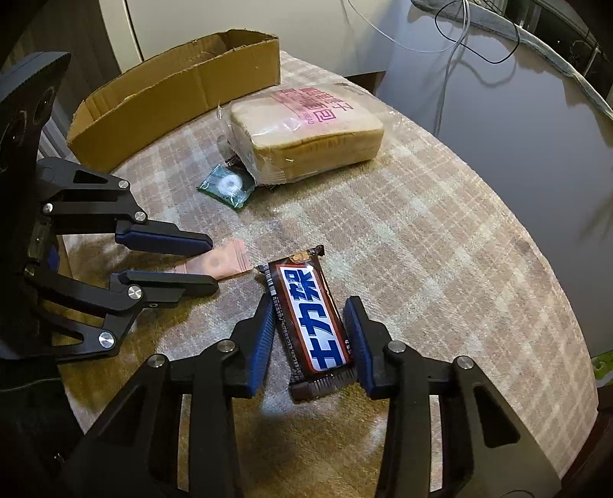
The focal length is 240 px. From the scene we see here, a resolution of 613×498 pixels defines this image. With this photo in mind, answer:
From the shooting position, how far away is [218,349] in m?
0.074

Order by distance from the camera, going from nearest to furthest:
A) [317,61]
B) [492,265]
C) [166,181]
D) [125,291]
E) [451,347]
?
1. [125,291]
2. [451,347]
3. [492,265]
4. [166,181]
5. [317,61]

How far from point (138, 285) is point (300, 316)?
0.080 metres

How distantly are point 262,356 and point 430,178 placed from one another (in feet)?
0.577

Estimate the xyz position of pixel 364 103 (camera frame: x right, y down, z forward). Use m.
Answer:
(0.041, -0.102, 0.147)

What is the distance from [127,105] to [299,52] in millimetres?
410

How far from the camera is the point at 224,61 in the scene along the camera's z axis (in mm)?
173

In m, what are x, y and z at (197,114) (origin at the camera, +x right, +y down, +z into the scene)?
(-0.119, -0.138, 0.207)

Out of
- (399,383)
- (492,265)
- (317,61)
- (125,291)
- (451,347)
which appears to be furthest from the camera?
(317,61)

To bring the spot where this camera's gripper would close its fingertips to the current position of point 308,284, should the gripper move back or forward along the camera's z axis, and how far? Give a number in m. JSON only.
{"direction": "back", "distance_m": 0.019}

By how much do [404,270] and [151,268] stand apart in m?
0.162

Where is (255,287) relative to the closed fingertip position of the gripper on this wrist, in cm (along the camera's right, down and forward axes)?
(-3.1, -1.1, 0.1)

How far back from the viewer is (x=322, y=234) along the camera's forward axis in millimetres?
146

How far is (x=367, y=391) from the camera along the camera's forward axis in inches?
2.59

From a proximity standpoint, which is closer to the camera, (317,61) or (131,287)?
(131,287)

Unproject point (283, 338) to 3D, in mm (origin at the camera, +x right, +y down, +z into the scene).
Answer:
(-13, 51, 118)

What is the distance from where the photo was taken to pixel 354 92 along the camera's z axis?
0.156m

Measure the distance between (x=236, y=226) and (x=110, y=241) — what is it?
0.112 meters

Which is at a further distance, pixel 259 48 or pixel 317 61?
pixel 317 61

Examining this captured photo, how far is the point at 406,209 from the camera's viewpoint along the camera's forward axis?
6.12 inches

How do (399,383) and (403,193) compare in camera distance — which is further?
(403,193)

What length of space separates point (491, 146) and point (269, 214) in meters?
0.582

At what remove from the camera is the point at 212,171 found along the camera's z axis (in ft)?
0.548

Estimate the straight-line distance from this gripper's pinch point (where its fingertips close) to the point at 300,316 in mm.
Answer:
27

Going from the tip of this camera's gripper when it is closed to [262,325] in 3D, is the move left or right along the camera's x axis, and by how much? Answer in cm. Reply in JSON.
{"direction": "left", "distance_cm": 2.0}

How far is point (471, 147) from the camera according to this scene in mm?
465

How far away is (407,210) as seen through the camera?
155 millimetres
